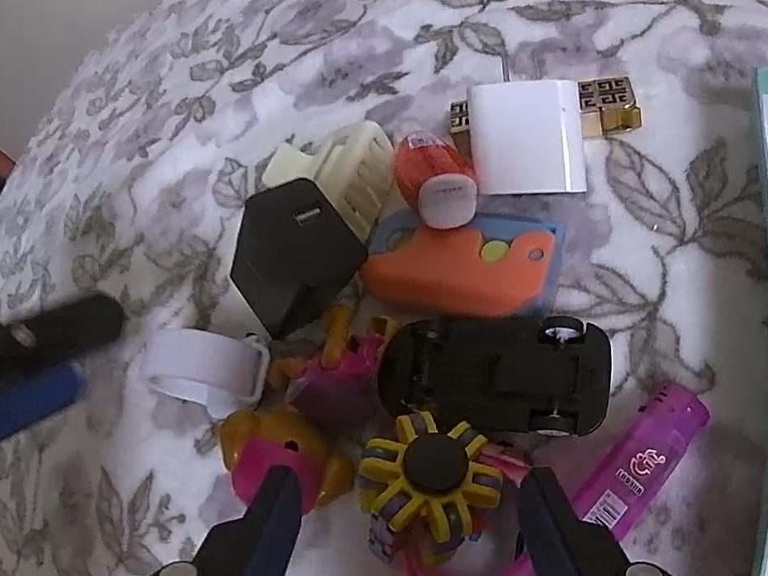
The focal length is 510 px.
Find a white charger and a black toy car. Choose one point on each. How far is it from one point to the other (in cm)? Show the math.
White charger: at (528, 140), depth: about 16.8 cm
Black toy car: at (496, 377), depth: about 15.1 cm
Gap across the image: about 8.4 cm
Depth gap = 16.8 - 15.1 = 1.7 cm
Total distance = sqrt(gap across the image^2 + depth gap^2) = sqrt(8.4^2 + 1.7^2) = 8.6 cm
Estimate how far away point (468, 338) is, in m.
0.161
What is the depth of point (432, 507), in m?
0.133
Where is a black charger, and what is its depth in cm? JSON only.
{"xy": [292, 255], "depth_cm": 16.8}
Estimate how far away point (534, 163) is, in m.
0.170
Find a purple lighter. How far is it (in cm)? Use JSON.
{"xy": [641, 460], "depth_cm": 13.2}
